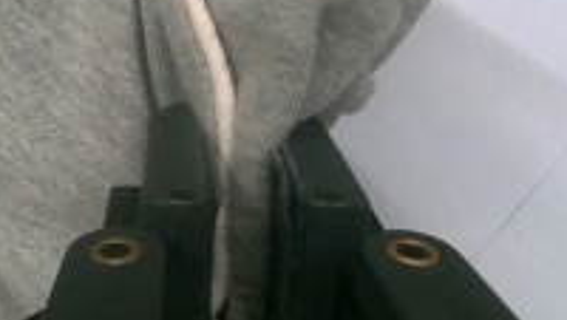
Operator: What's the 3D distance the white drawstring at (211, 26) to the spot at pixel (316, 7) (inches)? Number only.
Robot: 0.6
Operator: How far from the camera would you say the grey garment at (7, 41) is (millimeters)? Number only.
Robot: 92
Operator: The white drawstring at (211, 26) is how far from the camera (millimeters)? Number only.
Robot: 88
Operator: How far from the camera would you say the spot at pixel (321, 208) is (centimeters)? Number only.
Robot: 7.2
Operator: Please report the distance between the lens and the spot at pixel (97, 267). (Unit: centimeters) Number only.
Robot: 6.0
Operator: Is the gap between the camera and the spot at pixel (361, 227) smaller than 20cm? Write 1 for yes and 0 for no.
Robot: 1
